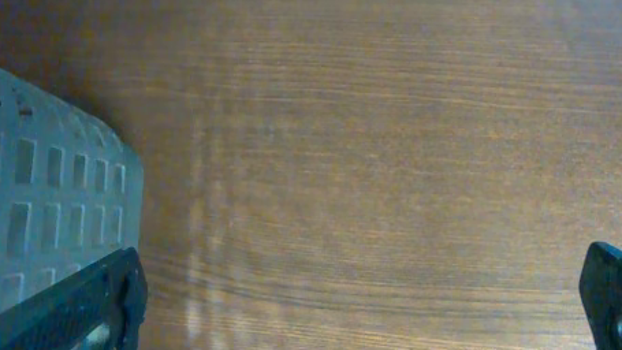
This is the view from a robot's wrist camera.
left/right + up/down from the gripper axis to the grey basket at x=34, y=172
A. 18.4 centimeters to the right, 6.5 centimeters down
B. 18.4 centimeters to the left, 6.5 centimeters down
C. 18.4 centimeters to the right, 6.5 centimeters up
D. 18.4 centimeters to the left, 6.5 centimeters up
B
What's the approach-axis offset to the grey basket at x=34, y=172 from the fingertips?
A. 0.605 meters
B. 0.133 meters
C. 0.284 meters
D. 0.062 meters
B
